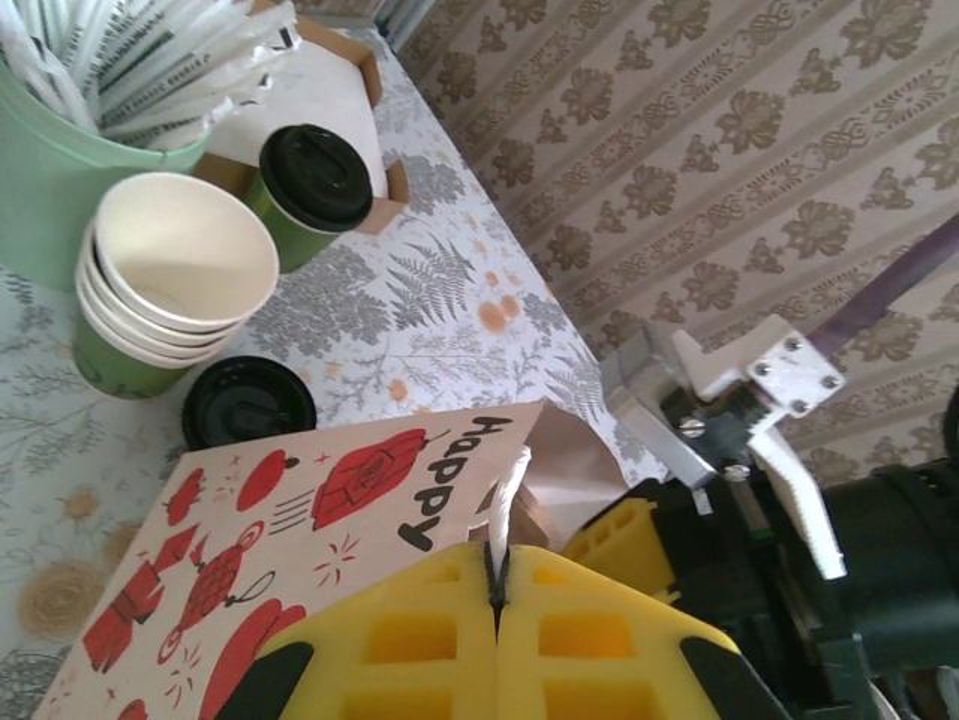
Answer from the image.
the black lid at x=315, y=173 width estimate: 8.7 cm
